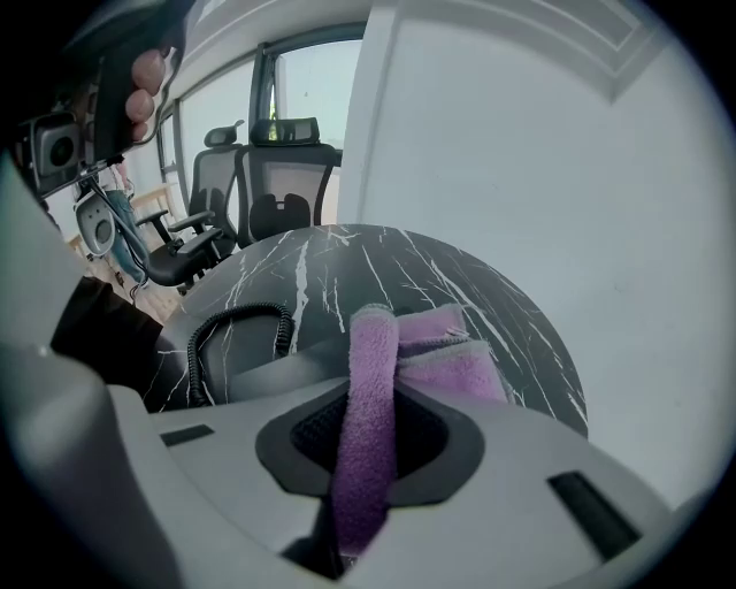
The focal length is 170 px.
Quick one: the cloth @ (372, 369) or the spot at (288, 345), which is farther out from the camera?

The spot at (288, 345).

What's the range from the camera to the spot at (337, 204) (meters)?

Approximately 0.781m.

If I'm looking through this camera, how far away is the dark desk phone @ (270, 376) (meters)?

Approximately 0.129m.

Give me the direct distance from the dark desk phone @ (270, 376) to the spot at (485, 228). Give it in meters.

Approximately 0.861m.

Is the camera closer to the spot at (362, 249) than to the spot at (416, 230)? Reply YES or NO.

YES.

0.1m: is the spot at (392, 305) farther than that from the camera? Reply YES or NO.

YES.

